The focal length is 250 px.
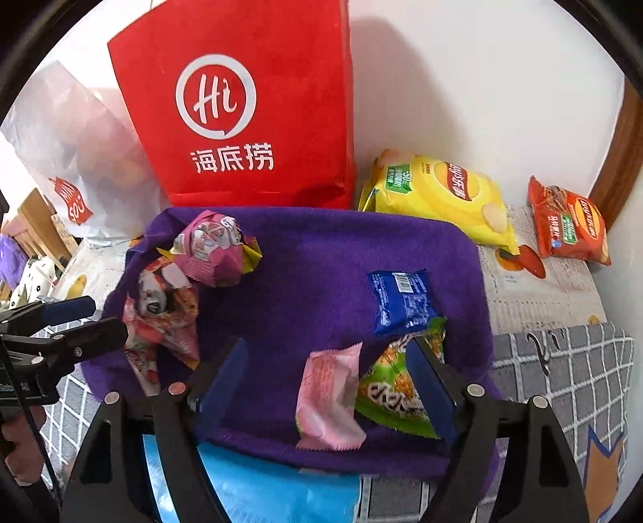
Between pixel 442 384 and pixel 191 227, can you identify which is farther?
pixel 191 227

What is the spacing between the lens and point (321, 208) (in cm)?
23.0

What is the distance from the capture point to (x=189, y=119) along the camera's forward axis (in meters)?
0.17

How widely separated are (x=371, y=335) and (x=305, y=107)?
0.18m

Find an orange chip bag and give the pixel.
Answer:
(570, 225)

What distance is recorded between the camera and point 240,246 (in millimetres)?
183

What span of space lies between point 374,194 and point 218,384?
21.5cm

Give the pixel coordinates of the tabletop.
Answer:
(563, 362)

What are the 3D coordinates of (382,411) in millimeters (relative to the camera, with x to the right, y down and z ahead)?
(35, 86, 135)

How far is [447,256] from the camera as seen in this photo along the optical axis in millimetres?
200

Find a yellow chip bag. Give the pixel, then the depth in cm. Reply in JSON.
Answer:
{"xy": [442, 193], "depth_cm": 22.9}

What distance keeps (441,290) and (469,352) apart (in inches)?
2.42

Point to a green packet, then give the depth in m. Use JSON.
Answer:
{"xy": [386, 386], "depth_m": 0.137}

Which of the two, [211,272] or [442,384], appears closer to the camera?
[442,384]

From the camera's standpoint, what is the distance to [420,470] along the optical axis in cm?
9.9

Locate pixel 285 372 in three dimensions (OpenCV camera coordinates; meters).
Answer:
(-0.030, 0.072, 0.170)

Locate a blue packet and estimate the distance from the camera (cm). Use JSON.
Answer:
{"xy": [402, 302], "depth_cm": 18.3}

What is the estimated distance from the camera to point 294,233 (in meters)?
0.24

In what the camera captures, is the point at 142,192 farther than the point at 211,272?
Yes

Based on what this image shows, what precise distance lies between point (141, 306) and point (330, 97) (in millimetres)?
207

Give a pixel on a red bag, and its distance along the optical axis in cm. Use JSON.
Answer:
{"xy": [249, 113], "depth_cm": 16.4}

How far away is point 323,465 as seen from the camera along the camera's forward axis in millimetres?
105

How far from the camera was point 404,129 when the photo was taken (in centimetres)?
26.3
